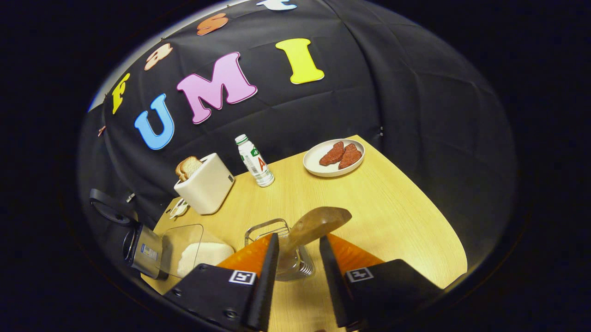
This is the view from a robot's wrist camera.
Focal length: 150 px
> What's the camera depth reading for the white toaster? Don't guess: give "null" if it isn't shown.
43.4 cm
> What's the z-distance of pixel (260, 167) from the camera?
44.5 cm
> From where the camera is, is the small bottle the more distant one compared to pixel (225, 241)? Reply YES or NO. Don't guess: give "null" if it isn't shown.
YES
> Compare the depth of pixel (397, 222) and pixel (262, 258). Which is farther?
pixel (397, 222)
